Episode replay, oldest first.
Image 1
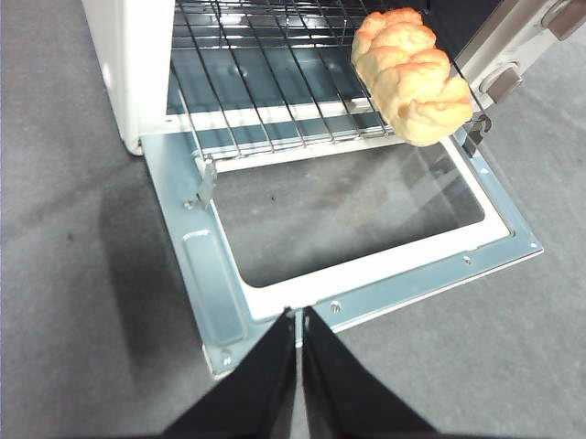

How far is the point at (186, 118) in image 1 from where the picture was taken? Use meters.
Approximately 0.281 m
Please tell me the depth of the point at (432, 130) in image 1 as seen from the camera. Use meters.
Approximately 0.295 m
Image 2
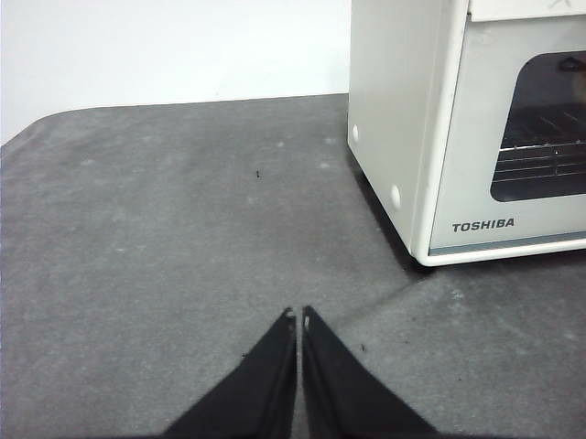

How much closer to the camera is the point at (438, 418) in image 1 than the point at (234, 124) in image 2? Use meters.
0.307 m
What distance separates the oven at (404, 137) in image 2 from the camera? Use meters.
Approximately 0.273 m
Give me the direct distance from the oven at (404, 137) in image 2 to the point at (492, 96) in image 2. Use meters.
Approximately 0.064 m
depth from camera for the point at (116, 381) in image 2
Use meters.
Approximately 0.247 m
